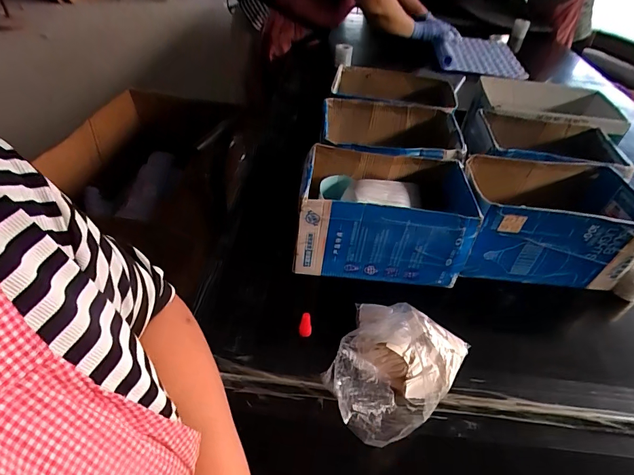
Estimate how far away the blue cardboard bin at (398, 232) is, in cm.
65.1
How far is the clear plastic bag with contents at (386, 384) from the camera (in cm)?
49.4
